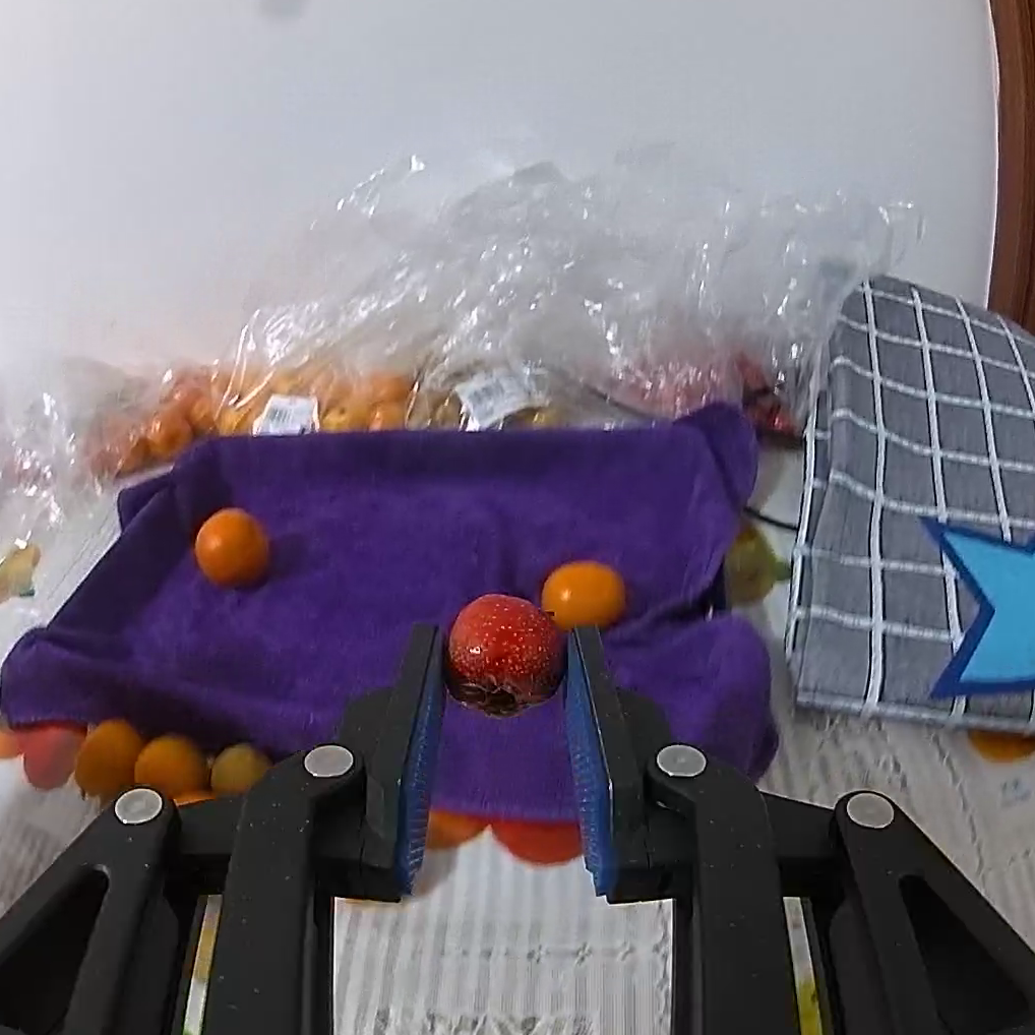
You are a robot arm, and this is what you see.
After rotating the image 180 degrees, does the blue star appear to the left of the small red speckled fruit @ [503, 653]?
(A) yes (B) no
Answer: A
In a depth map coloured red for near and blue for far, would the small red speckled fruit @ [503, 653] be bluer than the blue star?
(A) no (B) yes
Answer: A
In a left-right mirrored copy of the photo, which side of the blue star is the small red speckled fruit @ [503, 653] on, right or left?
(A) left (B) right
Answer: B
In a depth map from this camera where larger values mean farther, would the small red speckled fruit @ [503, 653] have a larger value than the blue star?
(A) no (B) yes
Answer: A
